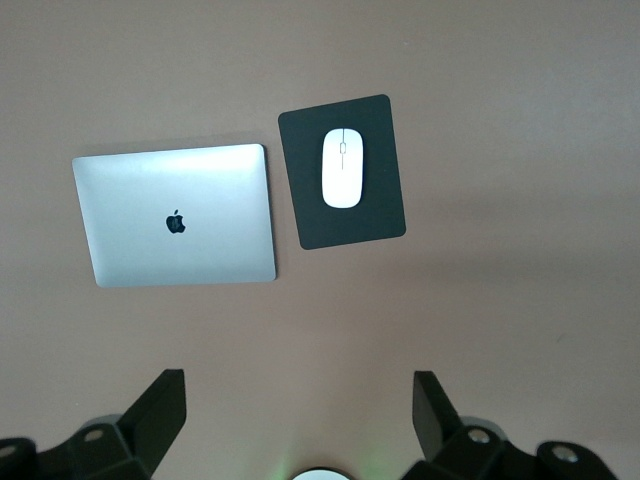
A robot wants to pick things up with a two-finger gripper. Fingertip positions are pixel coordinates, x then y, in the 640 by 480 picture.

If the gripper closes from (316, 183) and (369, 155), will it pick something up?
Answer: Yes

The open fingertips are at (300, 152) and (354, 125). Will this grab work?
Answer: No

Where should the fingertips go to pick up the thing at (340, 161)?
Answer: [[316, 168], [369, 167]]

